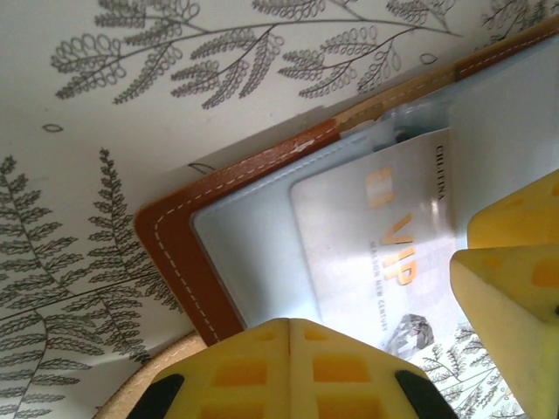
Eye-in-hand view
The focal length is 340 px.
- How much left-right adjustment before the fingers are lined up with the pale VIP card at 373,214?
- 26 millimeters right
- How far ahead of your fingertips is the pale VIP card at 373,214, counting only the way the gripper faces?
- about 23 millimeters
